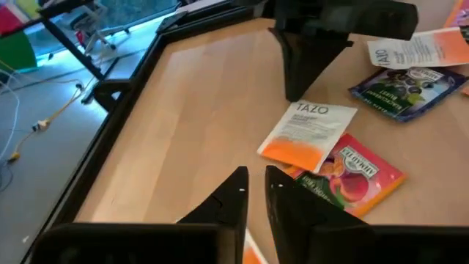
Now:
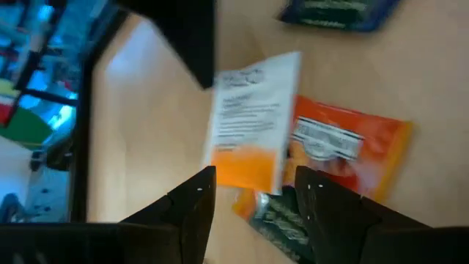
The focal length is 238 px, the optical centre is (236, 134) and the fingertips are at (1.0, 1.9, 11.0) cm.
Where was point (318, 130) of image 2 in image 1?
[355, 156]
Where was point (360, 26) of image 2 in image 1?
[395, 116]
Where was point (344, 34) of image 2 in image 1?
[384, 115]
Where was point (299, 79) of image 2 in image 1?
[351, 126]
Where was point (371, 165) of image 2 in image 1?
[377, 186]
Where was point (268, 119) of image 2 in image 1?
[324, 134]
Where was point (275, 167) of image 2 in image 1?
[320, 161]
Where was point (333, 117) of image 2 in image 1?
[366, 154]
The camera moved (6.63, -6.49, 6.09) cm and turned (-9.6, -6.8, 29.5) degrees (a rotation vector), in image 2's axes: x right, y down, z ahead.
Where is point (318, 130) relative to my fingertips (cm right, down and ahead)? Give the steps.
Same point in image 1: (355, 156)
Lens distortion: small
Without the rotation = (355, 156) rotated by (9.6, 6.8, -29.5) degrees = (379, 43)
Parallax in y = 43 - 130 = -87 px
Pixels from centre = 43 - 134 = -91 px
Depth = (focal length × move down - pixels from centre × move ahead) / parallax = (238 × (-6.49) - (-91) × 6.09) / (-87) = (-1544.62 - (-554.19)) / (-87) = -990.43 / (-87) = 11.4 cm
Right of the camera = (x - centre x) × depth / focal length = (318 - 236) × 11.4 / 238 = 3.9 cm
Down from the camera = (y - centre y) × depth / focal length = (130 - 134) × 11.4 / 238 = -0.2 cm
From the fingertips = (right, down, depth) - fingertips = (3.9, -0.2, 11.4) - (1.0, 1.9, 11.0) = (2.9, -2.1, 0.4) cm
Between the fingers? no
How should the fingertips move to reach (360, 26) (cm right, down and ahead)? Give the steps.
Same point in image 1: (395, 116)
Lens distortion: small
Without the rotation = (395, 116) rotated by (9.6, 6.8, -29.5) degrees = (404, -24)
Parallax in y = -24 - 26 = -50 px
Pixels from centre = -24 - 134 = -158 px
Depth = (focal length × move down - pixels from centre × move ahead) / parallax = (238 × (-6.49) - (-158) × 6.09) / (-50) = (-1544.62 - (-962.22)) / (-50) = -582.4 / (-50) = 11.6 cm
Right of the camera = (x - centre x) × depth / focal length = (360 - 236) × 11.6 / 238 = 6.0 cm
Down from the camera = (y - centre y) × depth / focal length = (26 - 134) × 11.6 / 238 = -5.3 cm
From the fingertips = (right, down, depth) - fingertips = (6.0, -5.3, 11.6) - (1.0, 1.9, 11.0) = (5.0, -7.2, 0.6) cm
Between the fingers? no
